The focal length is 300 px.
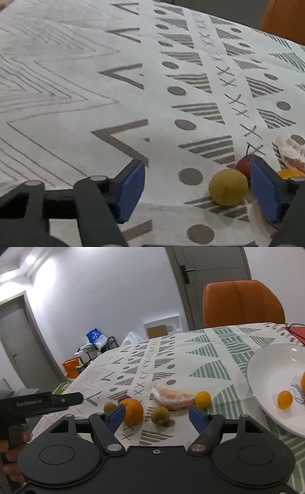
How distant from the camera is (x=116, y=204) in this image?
0.312 ft

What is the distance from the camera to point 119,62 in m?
0.282

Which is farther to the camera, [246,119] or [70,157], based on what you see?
[246,119]

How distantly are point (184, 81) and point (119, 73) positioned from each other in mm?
62

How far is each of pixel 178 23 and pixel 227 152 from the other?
22.8 centimetres

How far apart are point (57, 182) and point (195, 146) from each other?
10.3 centimetres

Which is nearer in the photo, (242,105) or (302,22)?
(242,105)

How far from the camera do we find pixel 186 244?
167 mm

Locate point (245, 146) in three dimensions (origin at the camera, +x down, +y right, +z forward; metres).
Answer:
(0.019, 0.074, 0.234)

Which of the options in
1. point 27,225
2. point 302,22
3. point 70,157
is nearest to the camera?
point 27,225

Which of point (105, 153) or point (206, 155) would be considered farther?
point (206, 155)

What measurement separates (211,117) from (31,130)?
14.7 centimetres

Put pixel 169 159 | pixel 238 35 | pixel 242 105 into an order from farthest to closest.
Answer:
pixel 238 35, pixel 242 105, pixel 169 159

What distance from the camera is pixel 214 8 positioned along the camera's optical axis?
1.550 metres

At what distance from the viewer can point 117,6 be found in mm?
379

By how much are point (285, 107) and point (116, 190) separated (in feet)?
0.827

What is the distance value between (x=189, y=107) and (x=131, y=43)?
0.349 feet

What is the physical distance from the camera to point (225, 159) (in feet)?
0.726

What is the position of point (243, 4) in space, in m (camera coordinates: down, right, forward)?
(-0.670, 0.501, 1.520)

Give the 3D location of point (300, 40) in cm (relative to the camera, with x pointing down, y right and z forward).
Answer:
(-21.0, 37.6, 67.3)

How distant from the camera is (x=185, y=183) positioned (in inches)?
7.87

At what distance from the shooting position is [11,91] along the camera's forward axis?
0.704 feet

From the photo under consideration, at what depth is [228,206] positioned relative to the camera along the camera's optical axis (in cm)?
19.5
